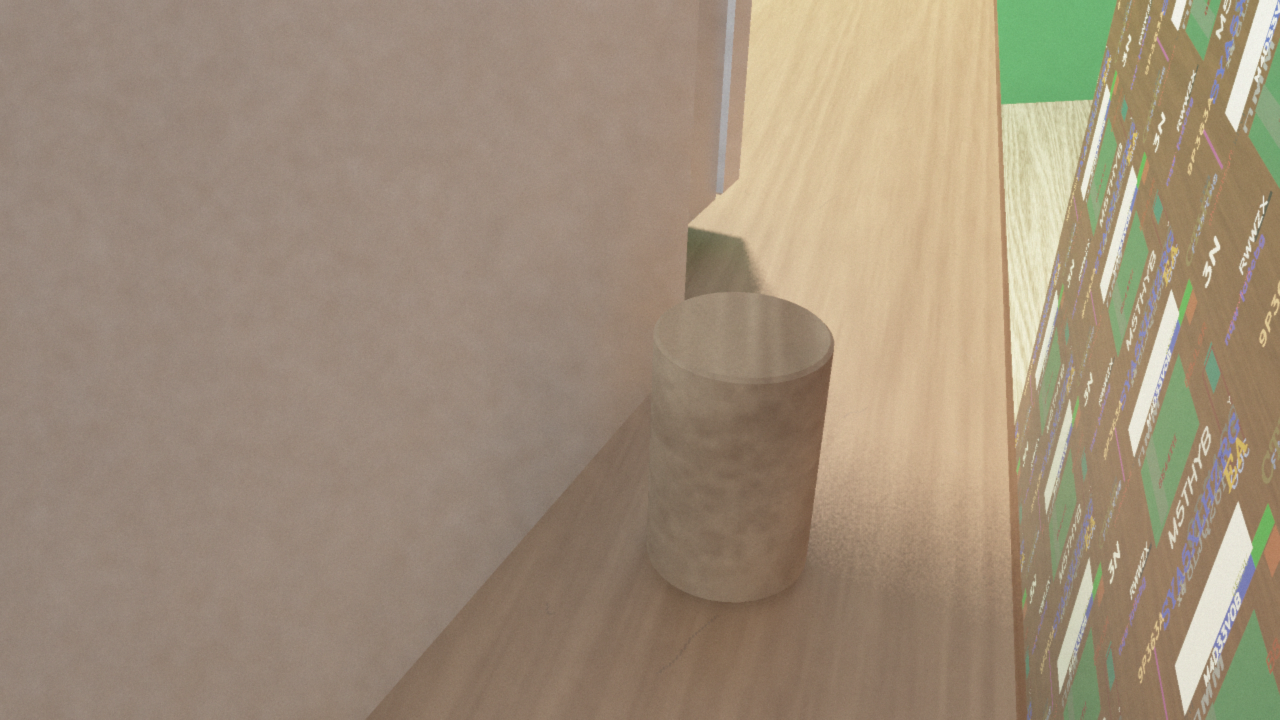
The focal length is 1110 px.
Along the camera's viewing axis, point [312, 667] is 0.145 m out.
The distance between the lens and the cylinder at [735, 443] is 0.166 m.
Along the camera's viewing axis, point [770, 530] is 0.176 m out.
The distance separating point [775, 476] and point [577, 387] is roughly 0.047 m.
